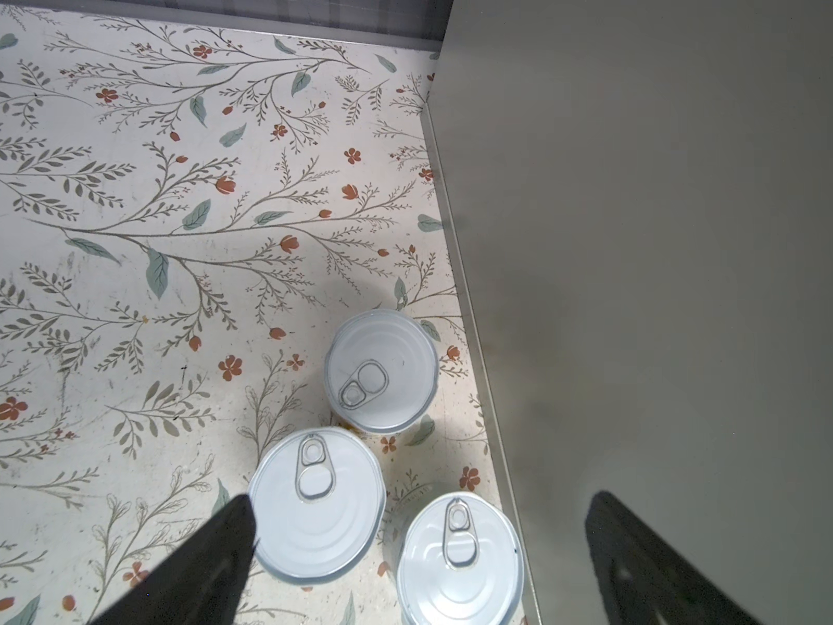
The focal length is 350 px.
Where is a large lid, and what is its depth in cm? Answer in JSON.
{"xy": [464, 587], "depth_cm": 19.7}
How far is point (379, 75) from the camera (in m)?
0.385
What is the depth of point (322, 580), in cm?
18.4
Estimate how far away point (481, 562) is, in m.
0.202
